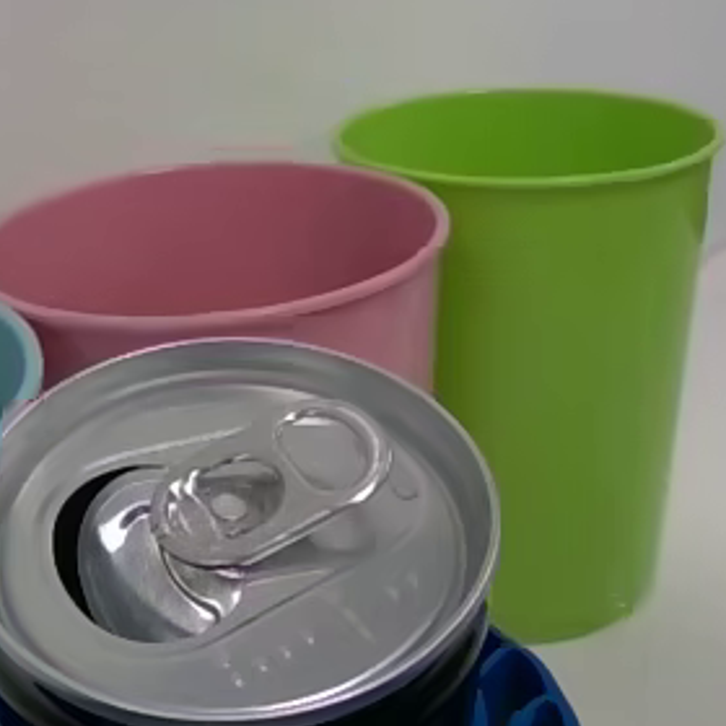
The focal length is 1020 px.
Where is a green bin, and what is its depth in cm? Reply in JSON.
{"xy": [569, 273], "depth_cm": 38.8}
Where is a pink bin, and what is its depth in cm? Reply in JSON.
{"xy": [353, 296], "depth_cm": 29.0}
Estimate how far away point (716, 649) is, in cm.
45.3
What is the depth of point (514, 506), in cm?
43.5
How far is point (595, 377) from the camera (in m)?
0.410
